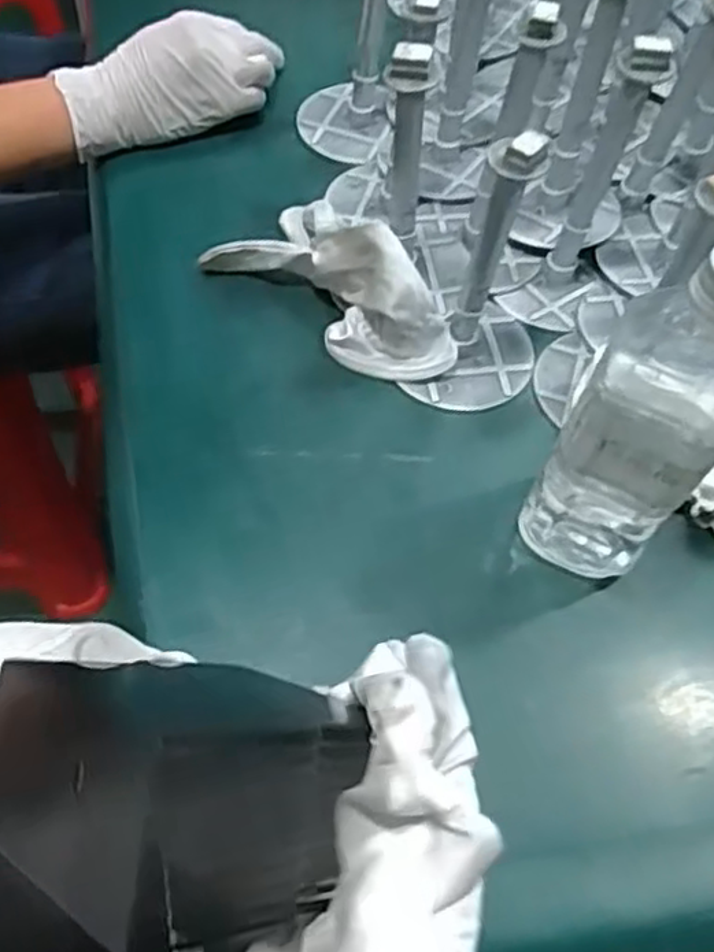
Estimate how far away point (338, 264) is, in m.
0.512
